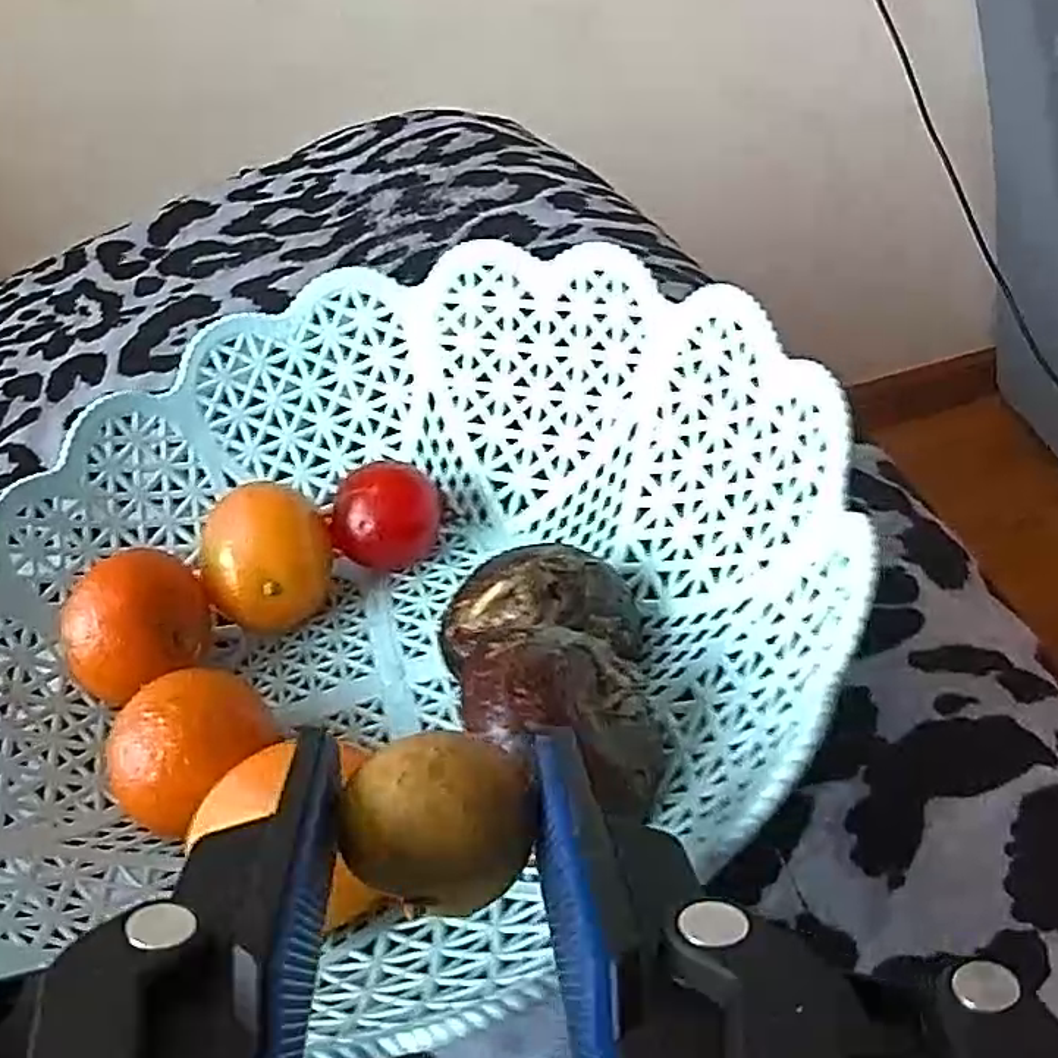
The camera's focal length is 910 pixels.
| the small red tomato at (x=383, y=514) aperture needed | 3 cm |
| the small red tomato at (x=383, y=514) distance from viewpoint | 23 cm |
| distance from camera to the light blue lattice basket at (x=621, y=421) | 23 cm |
